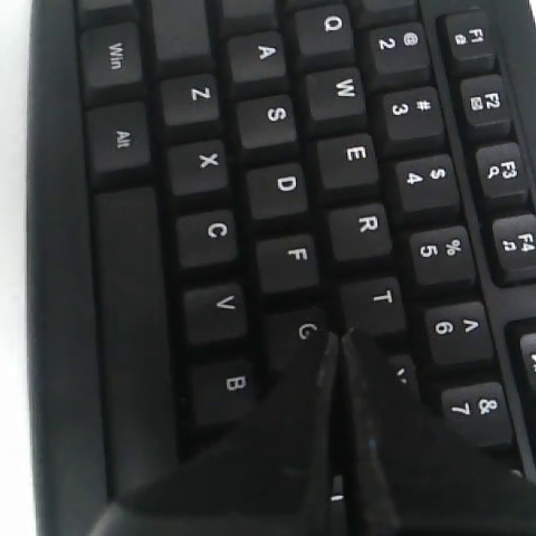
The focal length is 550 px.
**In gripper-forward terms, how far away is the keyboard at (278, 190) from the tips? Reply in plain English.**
It's 0.034 m.

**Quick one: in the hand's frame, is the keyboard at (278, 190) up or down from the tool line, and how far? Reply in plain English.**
0.038 m up in the tool frame.

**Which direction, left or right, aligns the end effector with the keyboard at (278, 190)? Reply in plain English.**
left

